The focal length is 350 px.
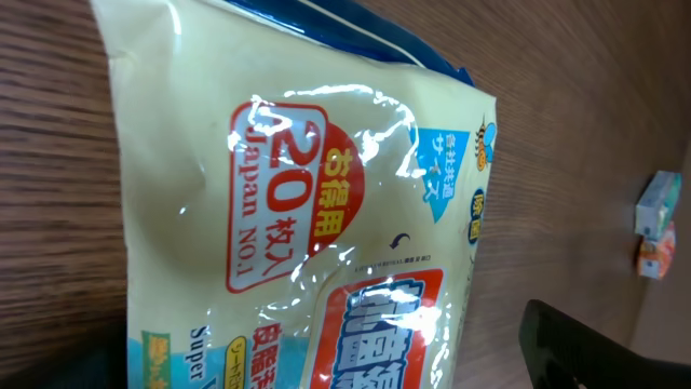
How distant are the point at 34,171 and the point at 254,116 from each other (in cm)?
5.2

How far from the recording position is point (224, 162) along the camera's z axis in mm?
67

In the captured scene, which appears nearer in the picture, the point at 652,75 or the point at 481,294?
the point at 481,294

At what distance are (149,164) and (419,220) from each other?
70mm

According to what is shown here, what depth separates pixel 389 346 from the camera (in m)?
0.113

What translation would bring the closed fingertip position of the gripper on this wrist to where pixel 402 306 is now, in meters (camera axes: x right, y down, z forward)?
(0.019, 0.001, 0.016)

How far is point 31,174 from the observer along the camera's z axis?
0.075 meters

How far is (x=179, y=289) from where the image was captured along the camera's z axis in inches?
2.78

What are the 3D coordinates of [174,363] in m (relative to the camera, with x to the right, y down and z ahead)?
(-0.036, 0.035, 0.073)

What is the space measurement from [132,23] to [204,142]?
0.077ft

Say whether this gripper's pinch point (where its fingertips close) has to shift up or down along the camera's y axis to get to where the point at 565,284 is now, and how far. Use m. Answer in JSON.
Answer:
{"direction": "down", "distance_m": 0.048}

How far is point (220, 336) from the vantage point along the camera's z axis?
7.7 centimetres

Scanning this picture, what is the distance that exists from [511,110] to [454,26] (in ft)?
0.225

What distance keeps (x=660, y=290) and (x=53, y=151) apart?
32.69 inches

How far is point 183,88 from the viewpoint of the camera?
2.44 inches

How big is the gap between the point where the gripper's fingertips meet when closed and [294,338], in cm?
1.4

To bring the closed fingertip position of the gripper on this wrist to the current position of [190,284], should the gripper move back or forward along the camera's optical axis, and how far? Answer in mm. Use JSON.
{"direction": "back", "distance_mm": 24}

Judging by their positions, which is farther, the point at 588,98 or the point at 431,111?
the point at 588,98

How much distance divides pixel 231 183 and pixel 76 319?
0.058 m

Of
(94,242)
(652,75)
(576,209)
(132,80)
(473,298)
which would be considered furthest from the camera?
(652,75)

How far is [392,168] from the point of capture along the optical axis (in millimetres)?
91

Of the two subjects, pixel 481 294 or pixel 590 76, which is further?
pixel 590 76

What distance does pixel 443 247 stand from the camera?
112 millimetres

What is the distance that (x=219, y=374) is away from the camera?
0.258 feet

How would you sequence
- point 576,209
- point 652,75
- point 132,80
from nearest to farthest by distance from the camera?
point 132,80
point 576,209
point 652,75

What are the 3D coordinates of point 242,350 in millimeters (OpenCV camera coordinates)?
(-24, 36, 81)

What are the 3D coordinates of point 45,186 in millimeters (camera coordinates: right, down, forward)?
(-67, -2, 77)
